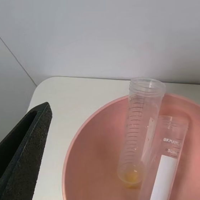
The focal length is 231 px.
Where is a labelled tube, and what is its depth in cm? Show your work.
Position in the image: (160, 179)
Opposite edges: (146, 174), (173, 181)
Size in the image = √((173 − 146)² + (181 − 174)²) = 28 px
Actual size ≈ 2.5 cm
Distance from the camera = focal length × actual size / size in the image = 231 × 2.5 / 28 = 20.6 cm
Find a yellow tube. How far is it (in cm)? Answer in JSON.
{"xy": [138, 132], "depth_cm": 24.6}
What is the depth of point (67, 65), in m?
0.306
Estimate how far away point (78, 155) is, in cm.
21.2
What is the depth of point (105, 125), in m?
0.231
